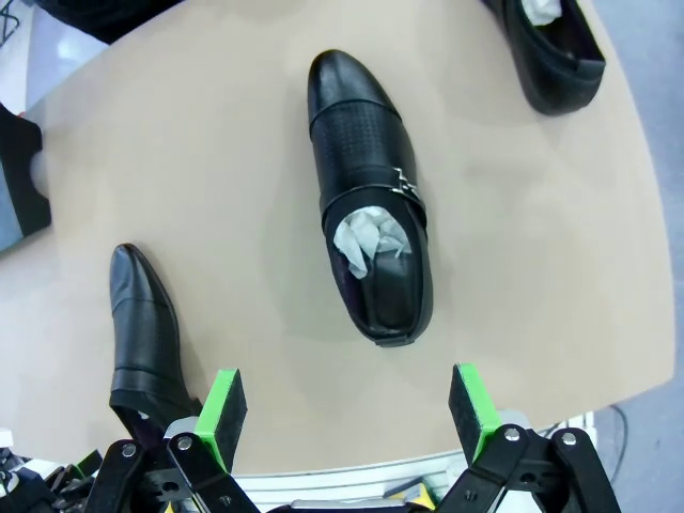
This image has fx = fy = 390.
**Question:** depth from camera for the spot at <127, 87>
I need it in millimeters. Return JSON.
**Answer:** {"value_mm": 404}

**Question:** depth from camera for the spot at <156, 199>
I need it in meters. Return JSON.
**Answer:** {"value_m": 0.410}

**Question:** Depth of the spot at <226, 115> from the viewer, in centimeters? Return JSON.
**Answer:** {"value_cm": 38.5}

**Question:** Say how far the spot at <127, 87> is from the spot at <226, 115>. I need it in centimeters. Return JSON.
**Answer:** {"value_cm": 16.2}

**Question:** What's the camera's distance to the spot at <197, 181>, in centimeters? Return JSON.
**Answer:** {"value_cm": 39.8}

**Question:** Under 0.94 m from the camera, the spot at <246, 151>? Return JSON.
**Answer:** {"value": true}

